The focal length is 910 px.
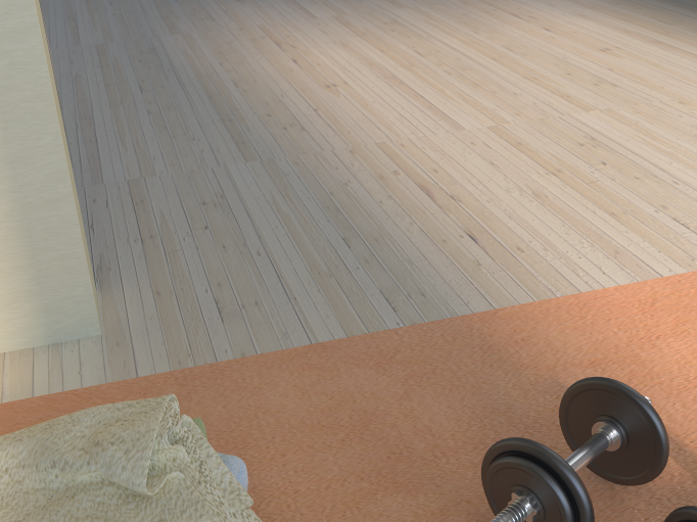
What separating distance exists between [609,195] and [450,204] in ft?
1.33

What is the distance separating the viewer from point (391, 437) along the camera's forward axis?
1.49 m

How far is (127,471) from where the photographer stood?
1135mm

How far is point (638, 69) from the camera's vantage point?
3339 millimetres

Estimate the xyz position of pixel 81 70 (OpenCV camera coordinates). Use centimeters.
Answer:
(-109, -78, 369)

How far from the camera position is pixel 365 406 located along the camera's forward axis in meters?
1.57

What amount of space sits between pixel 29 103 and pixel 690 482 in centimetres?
126

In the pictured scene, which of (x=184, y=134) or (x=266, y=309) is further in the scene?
(x=184, y=134)

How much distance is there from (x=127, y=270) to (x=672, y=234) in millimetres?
1267

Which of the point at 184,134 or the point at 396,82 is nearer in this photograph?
the point at 184,134

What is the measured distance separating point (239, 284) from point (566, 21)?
2.62 metres

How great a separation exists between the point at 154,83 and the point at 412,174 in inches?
54.8

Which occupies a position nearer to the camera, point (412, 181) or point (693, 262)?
point (693, 262)

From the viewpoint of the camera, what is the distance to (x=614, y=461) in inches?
53.1

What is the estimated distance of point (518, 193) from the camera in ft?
7.82

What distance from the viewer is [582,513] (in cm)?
116

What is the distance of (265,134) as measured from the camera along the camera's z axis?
114 inches

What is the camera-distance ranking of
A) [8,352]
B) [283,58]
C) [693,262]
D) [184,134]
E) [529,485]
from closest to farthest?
[529,485]
[8,352]
[693,262]
[184,134]
[283,58]

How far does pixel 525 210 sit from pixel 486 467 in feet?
3.71

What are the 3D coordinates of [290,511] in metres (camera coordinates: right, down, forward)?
(-0.09, 0.37, 1.34)

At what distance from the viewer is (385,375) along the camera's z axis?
1655 mm

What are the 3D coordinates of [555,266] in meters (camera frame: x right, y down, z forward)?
(0.46, 0.01, 2.02)

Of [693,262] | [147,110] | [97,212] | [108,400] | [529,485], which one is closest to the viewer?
[529,485]
